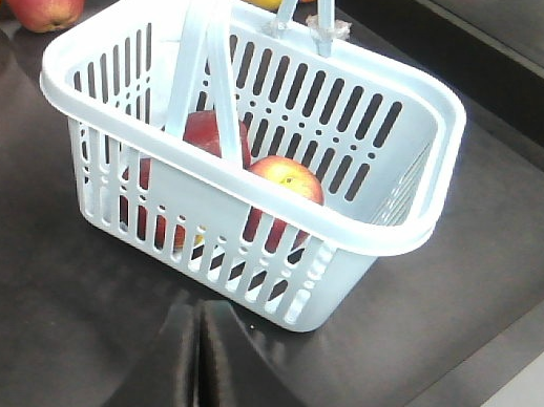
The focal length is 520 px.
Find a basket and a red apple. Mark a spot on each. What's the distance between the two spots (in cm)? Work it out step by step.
Basket: pixel (117, 73), depth ≈ 44.8 cm
Red apple: pixel (201, 133), depth ≈ 44.3 cm
Offset across the image ≈ 8.9 cm
Depth offset = 44.8 − 44.3 = 0.5 cm
Distance = √(offset across the image² + depth offset²) = √(8.9² + 0.5²) = 8.9 cm
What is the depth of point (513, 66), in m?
0.64
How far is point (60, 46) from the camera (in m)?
0.35
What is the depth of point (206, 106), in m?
0.50
